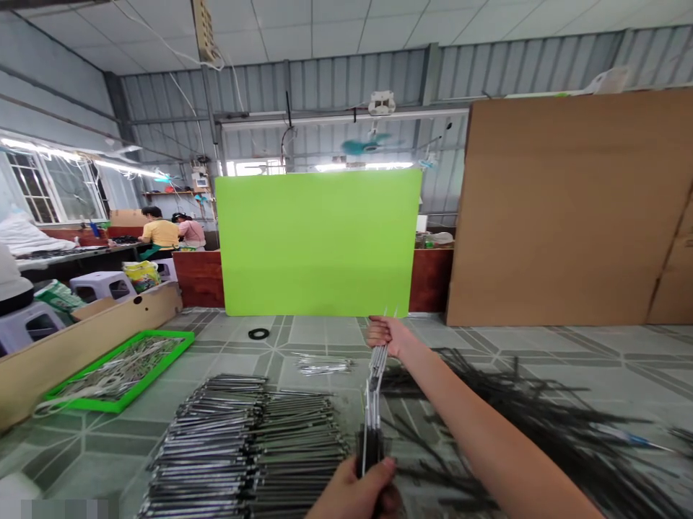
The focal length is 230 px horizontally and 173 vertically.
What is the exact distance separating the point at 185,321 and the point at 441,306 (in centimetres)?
90.4

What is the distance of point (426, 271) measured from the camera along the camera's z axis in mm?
815

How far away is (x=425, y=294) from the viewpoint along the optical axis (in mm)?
858

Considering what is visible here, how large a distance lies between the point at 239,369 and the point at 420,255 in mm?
664

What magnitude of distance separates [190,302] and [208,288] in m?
0.125

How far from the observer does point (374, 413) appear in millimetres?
327

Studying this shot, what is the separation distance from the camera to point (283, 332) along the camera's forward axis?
25.75 inches

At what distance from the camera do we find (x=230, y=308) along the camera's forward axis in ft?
2.359

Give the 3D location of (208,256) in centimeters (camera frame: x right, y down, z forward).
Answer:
(-46.3, -1.6, 68.3)

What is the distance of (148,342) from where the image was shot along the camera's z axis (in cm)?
51.1

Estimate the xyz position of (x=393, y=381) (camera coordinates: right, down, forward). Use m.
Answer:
(0.090, 0.335, 0.498)

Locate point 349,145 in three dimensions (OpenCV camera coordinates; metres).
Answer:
(0.003, -0.813, 1.248)

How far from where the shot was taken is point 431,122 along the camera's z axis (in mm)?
3928

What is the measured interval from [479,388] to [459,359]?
0.115 m

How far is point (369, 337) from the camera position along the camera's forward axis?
1.414 ft

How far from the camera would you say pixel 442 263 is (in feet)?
2.767

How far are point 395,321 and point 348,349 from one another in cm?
23.7
